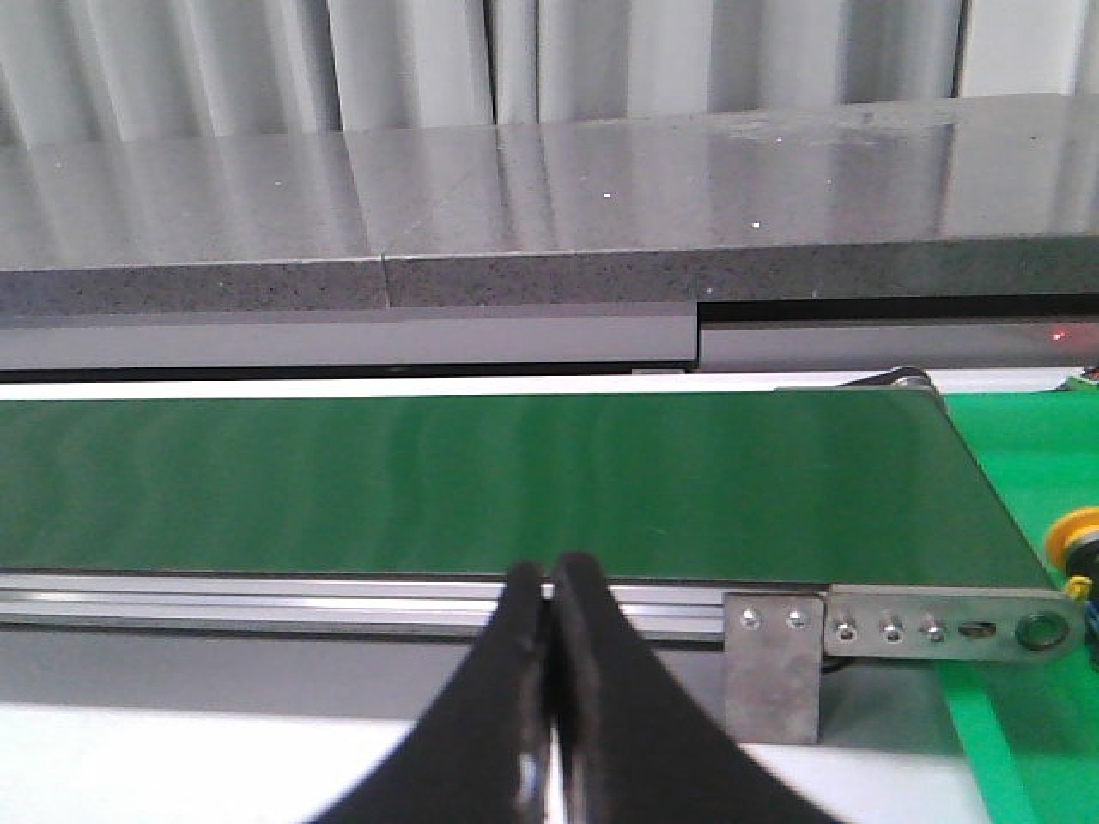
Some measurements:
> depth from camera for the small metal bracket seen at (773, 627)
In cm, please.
29.2 cm.
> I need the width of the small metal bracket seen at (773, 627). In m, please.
0.033 m.
